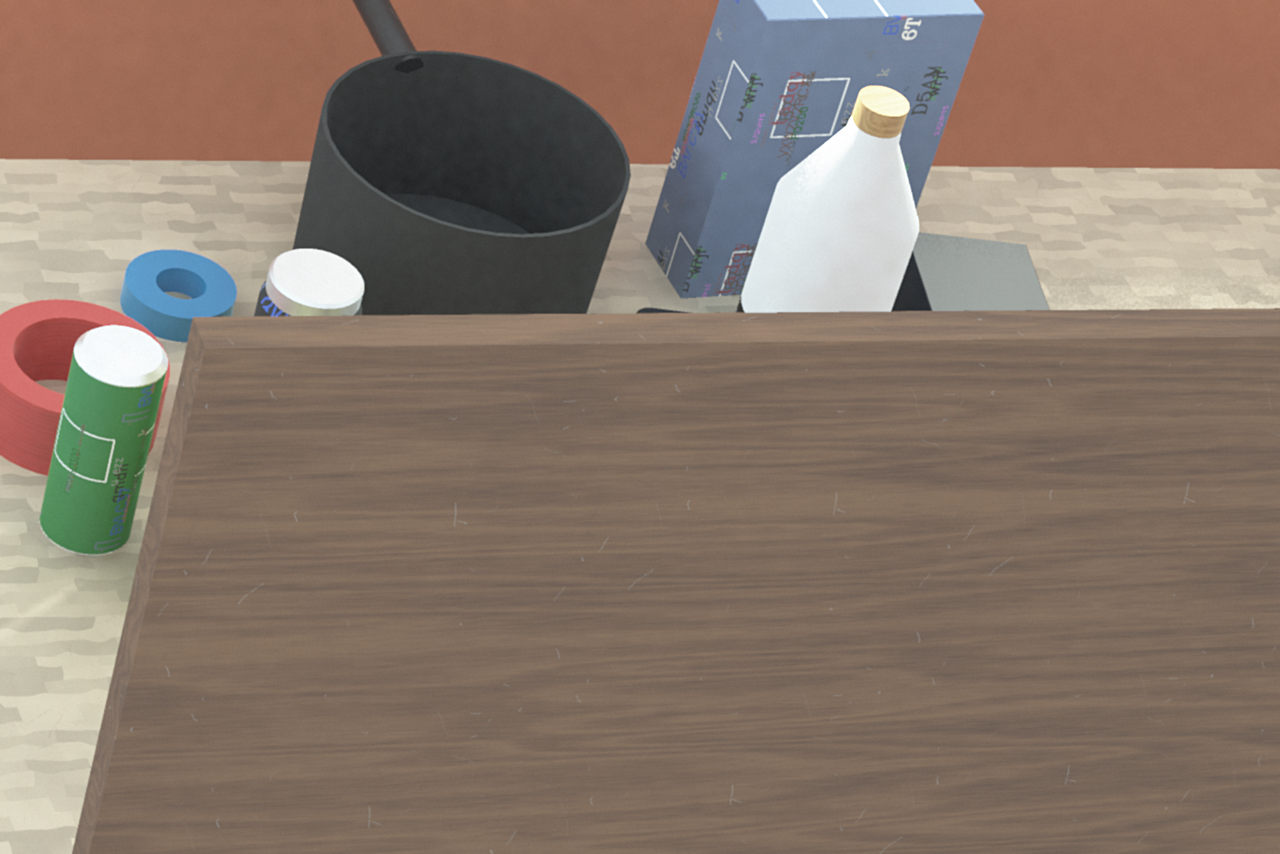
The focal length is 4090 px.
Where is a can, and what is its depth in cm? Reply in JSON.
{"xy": [103, 440], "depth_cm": 229.8}
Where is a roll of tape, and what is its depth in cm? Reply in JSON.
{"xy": [177, 278], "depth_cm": 256.6}
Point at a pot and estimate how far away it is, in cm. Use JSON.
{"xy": [464, 174], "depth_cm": 270.8}
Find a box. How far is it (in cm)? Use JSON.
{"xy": [789, 110], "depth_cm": 263.0}
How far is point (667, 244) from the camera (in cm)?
271.3
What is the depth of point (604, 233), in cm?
256.6
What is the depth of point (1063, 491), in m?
1.829
